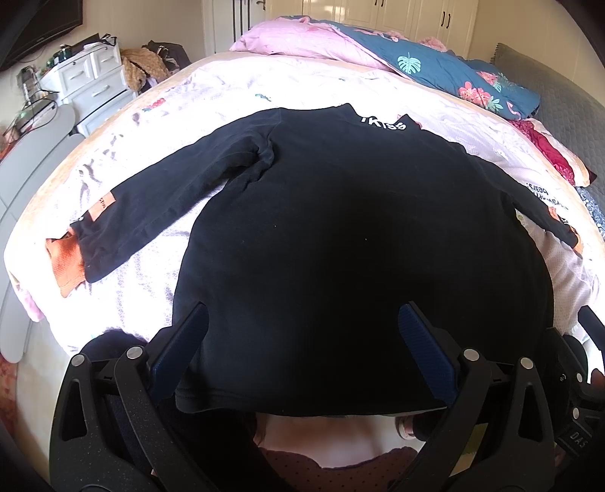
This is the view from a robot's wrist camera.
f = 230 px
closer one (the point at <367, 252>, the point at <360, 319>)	the point at <360, 319>
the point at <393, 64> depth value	0.800 meters
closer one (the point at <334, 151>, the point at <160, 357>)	the point at <160, 357>
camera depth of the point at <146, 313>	0.159 meters
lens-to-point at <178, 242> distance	0.197 meters
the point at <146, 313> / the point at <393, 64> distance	1.236 meters
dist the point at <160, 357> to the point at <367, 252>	0.171 meters
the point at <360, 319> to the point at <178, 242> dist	0.172 meters
